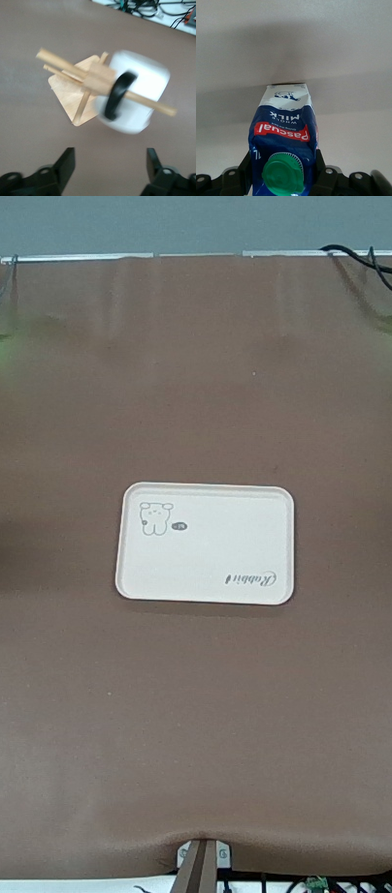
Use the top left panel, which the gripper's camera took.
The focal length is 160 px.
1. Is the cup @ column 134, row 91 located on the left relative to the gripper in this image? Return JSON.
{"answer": false}
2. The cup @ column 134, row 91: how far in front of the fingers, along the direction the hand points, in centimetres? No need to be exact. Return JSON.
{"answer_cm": 3}
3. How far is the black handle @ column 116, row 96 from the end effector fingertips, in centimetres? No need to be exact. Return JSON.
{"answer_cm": 7}
